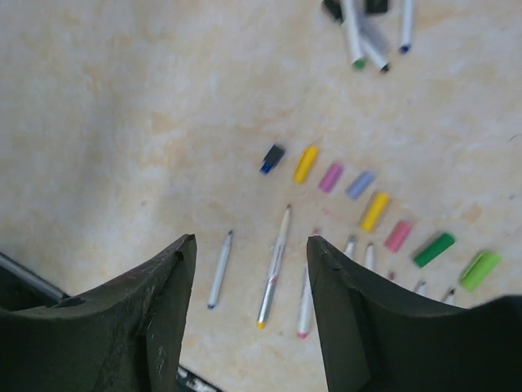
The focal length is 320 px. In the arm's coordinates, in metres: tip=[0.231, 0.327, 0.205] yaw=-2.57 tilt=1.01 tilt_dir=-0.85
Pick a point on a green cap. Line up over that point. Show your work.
Green cap: pixel (486, 260)
Where the gripper would land: (295, 240)
Offset right in the picture ≈ 0.178 m
Offset up in the picture ≈ -0.018 m
Picture right, in the arm's axes = (cos(yaw), sin(yaw)) = (cos(-2.57), sin(-2.57)) = (-0.841, -0.541)
Picture up, in the arm's axes = (-sin(yaw), cos(yaw)) = (0.541, -0.841)
Move = offset right · picture right + offset up · picture up = 0.178 · (-0.841, -0.541) + (-0.018) · (0.541, -0.841) = (-0.159, -0.081) m
Goal = tip + move = (0.231, 0.327) + (-0.159, -0.081) = (0.072, 0.246) m
Distance to move = √((-0.159)² + (-0.081)²) = 0.178 m
Already lined up (within 0.02 m)? 0.178 ≥ 0.02, so no
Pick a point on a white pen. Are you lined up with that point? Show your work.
White pen: pixel (283, 230)
Where the gripper would land: (295, 240)
Offset right in the picture ≈ -0.012 m
Offset up in the picture ≈ 0.009 m
Picture right, in the arm's axes = (cos(yaw), sin(yaw)) = (cos(-2.57), sin(-2.57)) = (-0.841, -0.541)
Picture up, in the arm's axes = (-sin(yaw), cos(yaw)) = (0.541, -0.841)
Move = offset right · picture right + offset up · picture up = -0.012 · (-0.841, -0.541) + 0.009 · (0.541, -0.841) = (0.015, -0.001) m
Goal = tip + move = (0.231, 0.327) + (0.015, -0.001) = (0.246, 0.326) m
Distance to move = √(0.015² + (-0.001)²) = 0.015 m
Lined up (within 0.02 m)? 0.015 < 0.02, so yes
